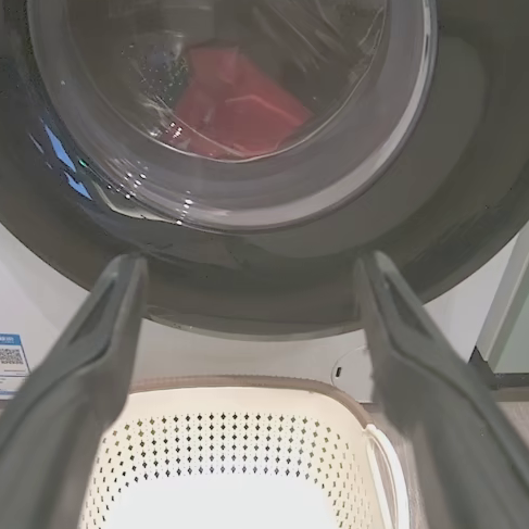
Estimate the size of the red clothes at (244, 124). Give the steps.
Physical span ≈ 10.0 cm
Edge pixels: (190, 79), (275, 150)
Span in the image = sqrt((275 - 190)^2 + (150 - 79)^2) = 111 px
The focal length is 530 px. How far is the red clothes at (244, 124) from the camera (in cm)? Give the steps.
Distance from the camera = focal length * physical span / span in the image = 530 * 10.0 / 111 = 47.7 cm
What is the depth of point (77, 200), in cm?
46.8
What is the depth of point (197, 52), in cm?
45.1
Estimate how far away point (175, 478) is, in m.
0.595
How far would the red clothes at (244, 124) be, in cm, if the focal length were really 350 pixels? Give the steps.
Distance from the camera = focal length * physical span / span in the image = 350 * 10.0 / 111 = 31.5 cm
